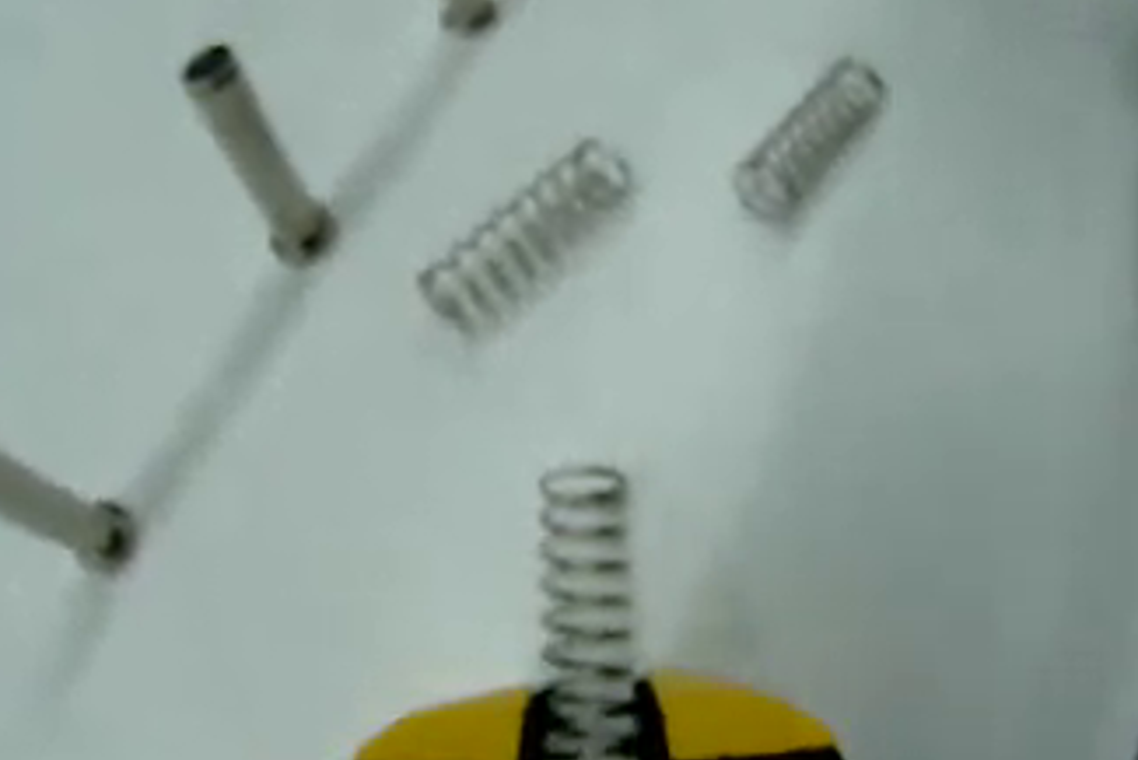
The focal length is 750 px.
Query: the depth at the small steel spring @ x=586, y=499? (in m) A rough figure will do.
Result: About 0.14 meters
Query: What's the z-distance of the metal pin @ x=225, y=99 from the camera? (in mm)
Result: About 124 millimeters
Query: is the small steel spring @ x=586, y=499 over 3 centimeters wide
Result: No
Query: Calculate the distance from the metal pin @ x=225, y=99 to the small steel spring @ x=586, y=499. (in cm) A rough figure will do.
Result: About 10 centimeters
